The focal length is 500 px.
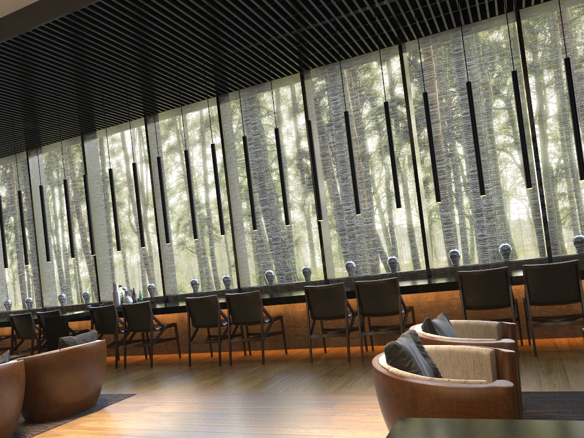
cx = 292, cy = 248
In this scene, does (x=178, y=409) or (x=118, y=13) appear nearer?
(x=178, y=409)

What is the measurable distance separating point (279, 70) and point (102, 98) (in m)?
2.74

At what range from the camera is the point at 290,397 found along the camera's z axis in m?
4.11

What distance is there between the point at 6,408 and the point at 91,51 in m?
4.35

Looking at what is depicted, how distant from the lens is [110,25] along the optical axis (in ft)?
18.4

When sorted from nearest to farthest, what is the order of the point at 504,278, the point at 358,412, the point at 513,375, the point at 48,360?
the point at 513,375 < the point at 358,412 < the point at 48,360 < the point at 504,278

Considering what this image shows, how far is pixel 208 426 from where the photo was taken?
3.60m

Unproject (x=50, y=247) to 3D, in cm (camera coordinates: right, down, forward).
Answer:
(-475, -2, 994)

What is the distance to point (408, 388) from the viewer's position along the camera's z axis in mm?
1972

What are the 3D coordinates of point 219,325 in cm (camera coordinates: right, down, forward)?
(-85, 90, 597)

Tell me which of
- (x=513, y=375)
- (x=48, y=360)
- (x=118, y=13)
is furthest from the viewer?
(x=118, y=13)

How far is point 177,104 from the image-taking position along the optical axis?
8.36 metres

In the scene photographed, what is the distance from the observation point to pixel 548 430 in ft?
4.73

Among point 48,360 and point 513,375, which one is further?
point 48,360

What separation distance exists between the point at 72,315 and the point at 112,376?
4.00ft

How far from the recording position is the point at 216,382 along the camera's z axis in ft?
16.5

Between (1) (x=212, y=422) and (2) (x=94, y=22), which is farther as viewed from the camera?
(2) (x=94, y=22)

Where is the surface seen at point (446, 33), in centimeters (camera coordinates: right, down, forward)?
(208, -290, 681)

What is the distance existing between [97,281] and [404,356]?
27.2 ft

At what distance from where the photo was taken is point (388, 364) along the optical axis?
2.20m

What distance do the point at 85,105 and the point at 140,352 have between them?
3.98 metres

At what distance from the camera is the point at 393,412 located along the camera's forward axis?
206 cm

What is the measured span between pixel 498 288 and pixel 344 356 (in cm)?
179
